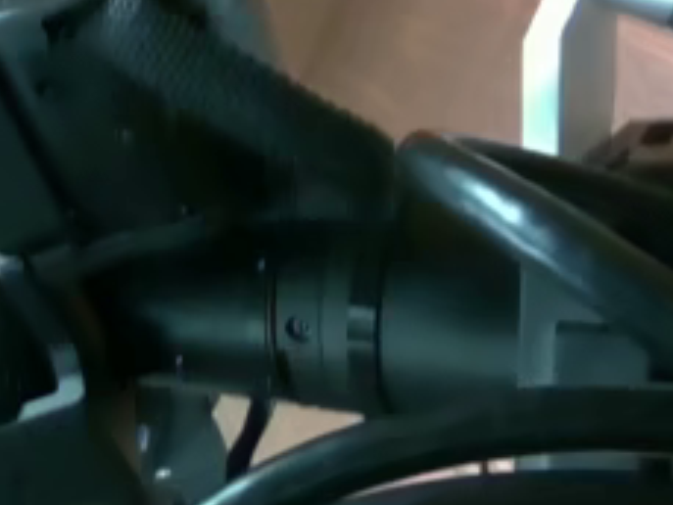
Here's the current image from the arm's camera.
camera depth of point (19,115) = 18 centimeters
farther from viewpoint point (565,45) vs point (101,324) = Point (101,324)
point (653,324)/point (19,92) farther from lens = Point (19,92)
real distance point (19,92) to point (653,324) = 13 centimeters
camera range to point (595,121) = 19 centimeters
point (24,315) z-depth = 21 centimeters
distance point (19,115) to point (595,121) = 11 centimeters
